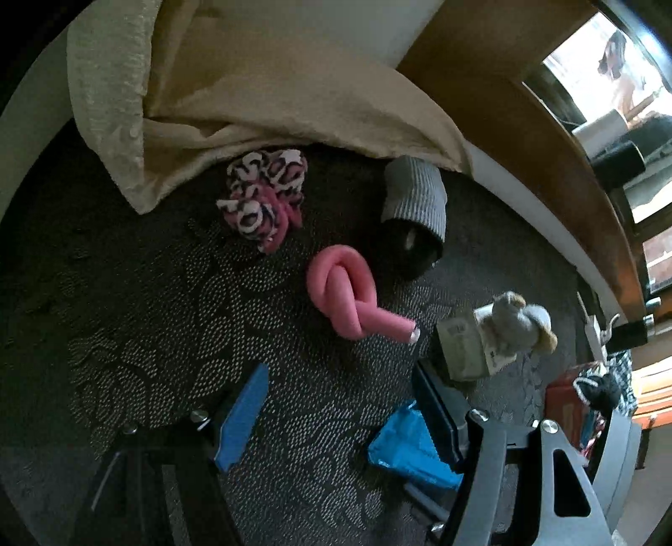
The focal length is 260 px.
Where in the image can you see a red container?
(566, 403)

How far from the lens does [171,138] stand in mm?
127

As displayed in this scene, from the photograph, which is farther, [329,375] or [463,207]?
[463,207]

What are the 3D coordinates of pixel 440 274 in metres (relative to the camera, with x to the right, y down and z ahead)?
(0.092, -0.019, 0.222)

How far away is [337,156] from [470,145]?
184mm

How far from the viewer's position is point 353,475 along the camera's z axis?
0.476 ft

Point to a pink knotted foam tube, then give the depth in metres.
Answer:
(344, 290), 0.157 metres

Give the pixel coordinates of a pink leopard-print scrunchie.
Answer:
(264, 198)

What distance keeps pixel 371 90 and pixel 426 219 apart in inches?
5.24

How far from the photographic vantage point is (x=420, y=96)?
19.3cm

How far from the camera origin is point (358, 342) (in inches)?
6.93

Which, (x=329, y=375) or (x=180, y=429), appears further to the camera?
(x=329, y=375)

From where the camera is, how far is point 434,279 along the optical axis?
0.22 metres

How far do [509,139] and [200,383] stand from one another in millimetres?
399

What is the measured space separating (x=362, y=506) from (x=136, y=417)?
0.16 m

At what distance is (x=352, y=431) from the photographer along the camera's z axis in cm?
15.5

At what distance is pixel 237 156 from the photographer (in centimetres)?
17.6

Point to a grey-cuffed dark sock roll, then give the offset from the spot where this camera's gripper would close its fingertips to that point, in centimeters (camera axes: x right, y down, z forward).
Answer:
(413,214), offset (5.0, -8.9, 3.4)

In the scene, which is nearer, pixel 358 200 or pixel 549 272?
pixel 358 200

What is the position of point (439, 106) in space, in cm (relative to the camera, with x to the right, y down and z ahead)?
(11.3, -21.3, 21.7)

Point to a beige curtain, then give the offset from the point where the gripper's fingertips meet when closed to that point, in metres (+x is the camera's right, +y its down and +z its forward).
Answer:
(252, 84), offset (-0.065, -0.192, 0.006)

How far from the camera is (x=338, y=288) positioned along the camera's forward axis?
15.7 cm
